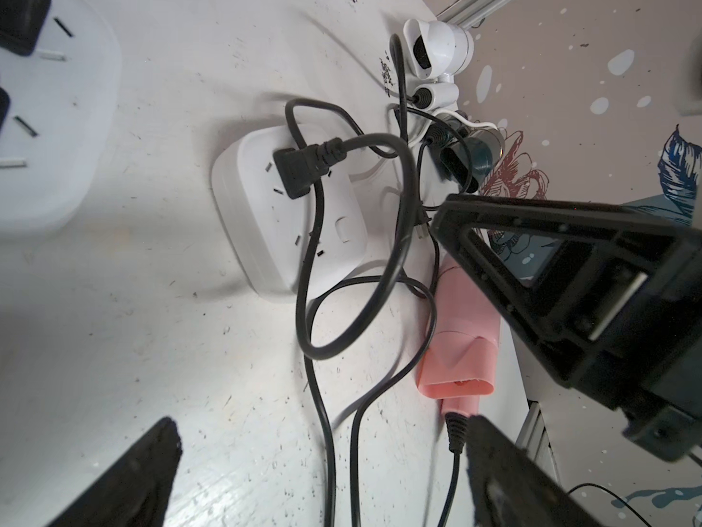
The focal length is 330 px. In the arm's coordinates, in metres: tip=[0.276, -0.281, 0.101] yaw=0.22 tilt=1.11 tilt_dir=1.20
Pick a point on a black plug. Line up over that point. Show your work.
Black plug: at (304, 164)
Spot straight below the gripper: (179, 413)
Gap right in the picture ≈ 0.032 m
Gap up in the picture ≈ 0.121 m
Picture right, in the arm's axes = (cos(yaw), sin(yaw)) = (cos(0.22), sin(0.22)) = (0.976, 0.218)
Picture up, in the arm's axes = (-sin(yaw), cos(yaw)) = (-0.218, 0.976)
Move = gap right × picture right + gap up × picture up = 0.032 × (0.976, 0.218) + 0.121 × (-0.218, 0.976) = (0.005, 0.125) m
New position = tip + move = (0.276, -0.281) + (0.005, 0.125) = (0.281, -0.156) m
Length of the move = √(0.005² + 0.125²) = 0.125 m
Lined up to begin with (within 0.02 m)? 0.125 ≥ 0.02, so no
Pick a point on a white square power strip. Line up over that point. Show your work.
White square power strip: at (266, 220)
Spot straight below the gripper: (179, 413)
Gap right in the picture ≈ 0.019 m
Gap up in the picture ≈ 0.088 m
Picture right, in the arm's axes = (cos(yaw), sin(yaw)) = (cos(0.22), sin(0.22)) = (0.976, 0.218)
Picture up, in the arm's axes = (-sin(yaw), cos(yaw)) = (-0.218, 0.976)
Move = gap right × picture right + gap up × picture up = 0.019 × (0.976, 0.218) + 0.088 × (-0.218, 0.976) = (-0.001, 0.090) m
New position = tip + move = (0.276, -0.281) + (-0.001, 0.090) = (0.275, -0.191) m
Length of the move = √((-0.001)² + 0.090²) = 0.090 m
Lined up to begin with (within 0.02 m)? 0.090 ≥ 0.02, so no
